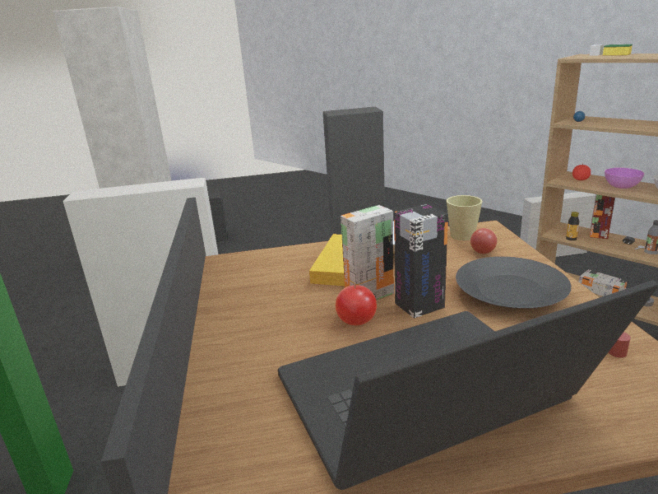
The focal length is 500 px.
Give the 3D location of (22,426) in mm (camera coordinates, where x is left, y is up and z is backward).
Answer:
(949, -557, -1549)

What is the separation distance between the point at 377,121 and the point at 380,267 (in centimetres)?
133.3

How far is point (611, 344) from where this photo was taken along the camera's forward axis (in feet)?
1.965

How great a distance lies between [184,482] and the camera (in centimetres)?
59.6

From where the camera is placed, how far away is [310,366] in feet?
2.505

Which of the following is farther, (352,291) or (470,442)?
(352,291)

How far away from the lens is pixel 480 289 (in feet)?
3.150

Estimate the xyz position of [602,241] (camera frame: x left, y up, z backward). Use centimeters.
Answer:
(-117.3, 2.3, -214.5)

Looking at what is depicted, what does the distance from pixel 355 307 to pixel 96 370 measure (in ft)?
6.512

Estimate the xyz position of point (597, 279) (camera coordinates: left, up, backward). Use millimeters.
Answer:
(-1196, -145, -2227)

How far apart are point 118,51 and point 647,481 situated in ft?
9.662

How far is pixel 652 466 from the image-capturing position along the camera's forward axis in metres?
0.588

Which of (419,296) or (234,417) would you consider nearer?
(234,417)

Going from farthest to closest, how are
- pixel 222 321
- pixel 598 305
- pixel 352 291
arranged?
pixel 222 321
pixel 352 291
pixel 598 305

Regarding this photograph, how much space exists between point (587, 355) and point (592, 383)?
0.149 metres

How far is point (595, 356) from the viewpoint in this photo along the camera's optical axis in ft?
1.991

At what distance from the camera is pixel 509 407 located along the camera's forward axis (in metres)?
0.607

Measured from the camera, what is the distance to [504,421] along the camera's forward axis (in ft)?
2.092

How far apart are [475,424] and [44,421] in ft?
5.199

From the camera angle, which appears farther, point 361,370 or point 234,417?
point 361,370

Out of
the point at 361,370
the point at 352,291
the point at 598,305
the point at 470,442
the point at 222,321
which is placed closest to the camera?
the point at 598,305

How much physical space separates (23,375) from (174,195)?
80.1 cm

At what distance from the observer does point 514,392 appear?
0.578 metres
